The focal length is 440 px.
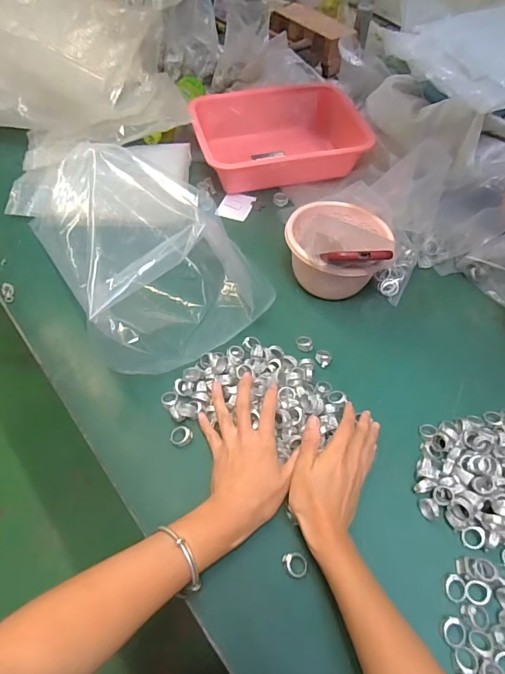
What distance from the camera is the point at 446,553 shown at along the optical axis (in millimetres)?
505

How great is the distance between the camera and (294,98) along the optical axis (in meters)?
0.931

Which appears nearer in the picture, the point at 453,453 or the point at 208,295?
the point at 453,453

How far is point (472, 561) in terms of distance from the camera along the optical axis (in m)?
0.436

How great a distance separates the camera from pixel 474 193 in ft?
2.536

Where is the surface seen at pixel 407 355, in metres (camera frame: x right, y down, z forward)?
(0.209, 0.025, 0.598)

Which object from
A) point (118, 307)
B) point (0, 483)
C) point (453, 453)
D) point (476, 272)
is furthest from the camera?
point (0, 483)

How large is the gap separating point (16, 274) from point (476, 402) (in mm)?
656

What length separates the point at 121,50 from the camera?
32.36 inches

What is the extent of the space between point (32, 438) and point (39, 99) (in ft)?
2.809

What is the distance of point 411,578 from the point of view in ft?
1.725

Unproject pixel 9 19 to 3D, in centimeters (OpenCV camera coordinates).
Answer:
(-44.8, -58.4, 81.7)

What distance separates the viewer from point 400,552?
21.27 inches

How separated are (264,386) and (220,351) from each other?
89 mm

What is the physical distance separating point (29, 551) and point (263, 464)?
3.131 ft

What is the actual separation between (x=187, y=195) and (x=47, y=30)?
50.0cm

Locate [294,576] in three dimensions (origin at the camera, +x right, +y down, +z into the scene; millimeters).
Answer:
(39, 226, 419)

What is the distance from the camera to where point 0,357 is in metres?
1.426

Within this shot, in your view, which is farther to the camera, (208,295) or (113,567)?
(208,295)

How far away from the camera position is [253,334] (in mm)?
602

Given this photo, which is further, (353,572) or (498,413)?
(498,413)

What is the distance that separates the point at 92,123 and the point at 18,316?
37.0 centimetres

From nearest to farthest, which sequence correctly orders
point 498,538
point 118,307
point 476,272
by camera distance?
point 498,538, point 118,307, point 476,272
